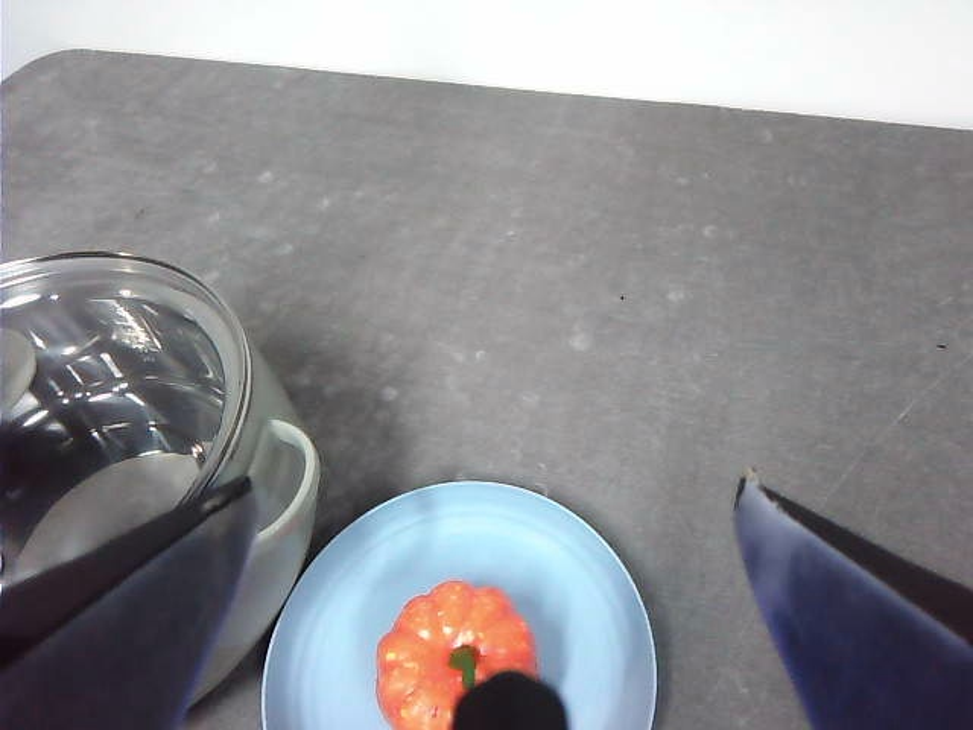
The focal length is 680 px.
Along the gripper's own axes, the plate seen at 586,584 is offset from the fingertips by 0.050 metres to the right, 0.185 metres down and 0.201 metres forward.
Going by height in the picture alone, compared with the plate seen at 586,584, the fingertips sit higher.
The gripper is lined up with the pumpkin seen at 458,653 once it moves 0.018 metres to the left and 0.166 metres down.
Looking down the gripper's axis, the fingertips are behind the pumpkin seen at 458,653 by 0.130 metres.
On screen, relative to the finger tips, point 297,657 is lower.
